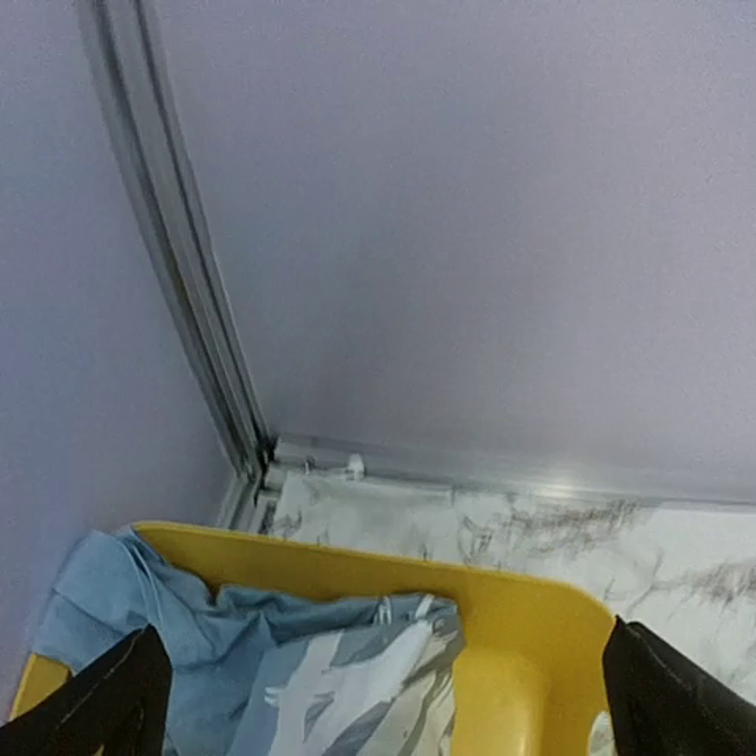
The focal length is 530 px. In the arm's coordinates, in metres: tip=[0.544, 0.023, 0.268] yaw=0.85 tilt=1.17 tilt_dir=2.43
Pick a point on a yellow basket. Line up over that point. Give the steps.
Yellow basket: pixel (531, 696)
Where the gripper would land: (404, 744)
Error right in the image ≈ 0.085 m
Error up in the image ≈ 0.031 m
Image right, in the arm's axes = (cos(yaw), sin(yaw)) = (cos(0.85), sin(0.85)) = (0.660, 0.751)
Image up, in the arm's axes = (-sin(yaw), cos(yaw)) = (-0.751, 0.660)
Move = error right · image right + error up · image up = 0.085 · (0.660, 0.751) + 0.031 · (-0.751, 0.660) = (0.033, 0.084) m
New position = tip + move = (0.544, 0.023) + (0.033, 0.084) = (0.577, 0.107) m
Distance to move = √(0.033² + 0.084²) = 0.090 m
Lined up before moving (within 0.02 m)? 0.090 ≥ 0.02, so no
